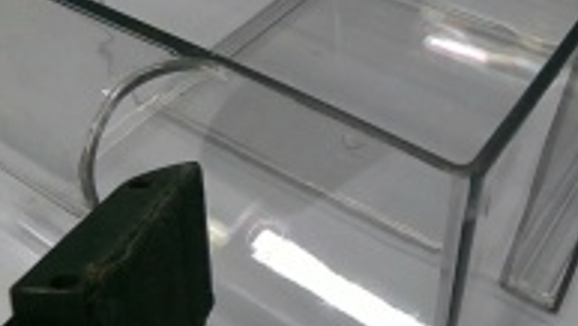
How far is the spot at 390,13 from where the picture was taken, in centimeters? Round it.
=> Maybe 26 centimeters.
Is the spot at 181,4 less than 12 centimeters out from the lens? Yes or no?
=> No.
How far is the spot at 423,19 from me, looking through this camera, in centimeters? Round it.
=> Roughly 26 centimeters.
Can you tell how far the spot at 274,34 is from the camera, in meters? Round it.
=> I'd estimate 0.26 meters.
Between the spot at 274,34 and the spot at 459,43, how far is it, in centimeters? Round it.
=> Just about 7 centimeters.
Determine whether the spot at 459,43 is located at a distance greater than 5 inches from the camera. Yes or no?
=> Yes.
